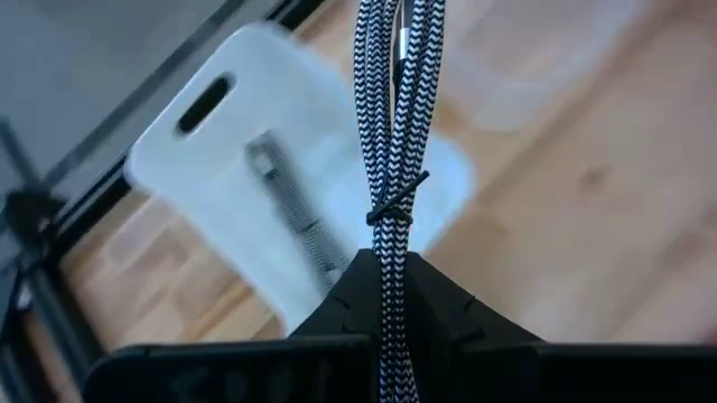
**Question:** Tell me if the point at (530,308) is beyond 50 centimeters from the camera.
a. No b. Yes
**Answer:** a

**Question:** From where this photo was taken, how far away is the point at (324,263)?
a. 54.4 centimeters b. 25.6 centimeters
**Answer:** b

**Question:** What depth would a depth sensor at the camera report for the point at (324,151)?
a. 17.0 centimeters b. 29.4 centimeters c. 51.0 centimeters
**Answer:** b

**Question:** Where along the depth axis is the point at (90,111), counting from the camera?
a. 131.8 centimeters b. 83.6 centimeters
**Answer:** a

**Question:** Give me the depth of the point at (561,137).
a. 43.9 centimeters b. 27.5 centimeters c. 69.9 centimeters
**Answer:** b

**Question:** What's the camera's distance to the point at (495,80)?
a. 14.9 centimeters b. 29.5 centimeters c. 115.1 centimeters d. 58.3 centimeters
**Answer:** b

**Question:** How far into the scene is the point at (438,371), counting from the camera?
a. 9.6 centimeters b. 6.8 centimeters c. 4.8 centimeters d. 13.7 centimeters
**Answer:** b

